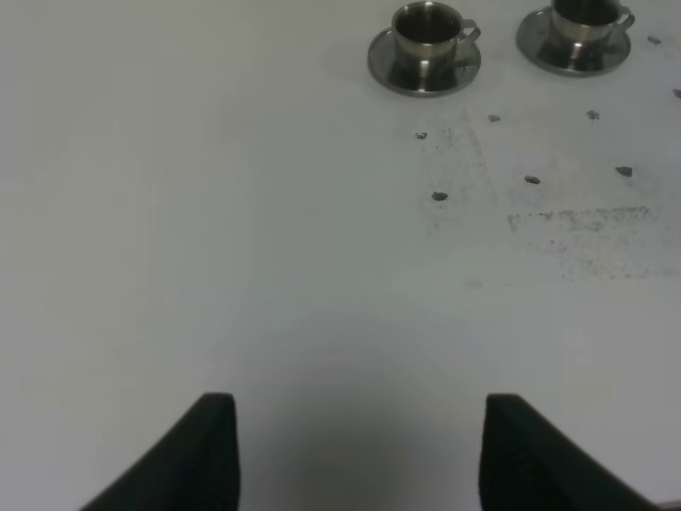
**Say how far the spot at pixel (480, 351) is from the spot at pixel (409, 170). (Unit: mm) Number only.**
156

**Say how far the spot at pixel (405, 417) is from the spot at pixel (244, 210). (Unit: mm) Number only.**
189

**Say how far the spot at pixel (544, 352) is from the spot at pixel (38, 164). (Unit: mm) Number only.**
385

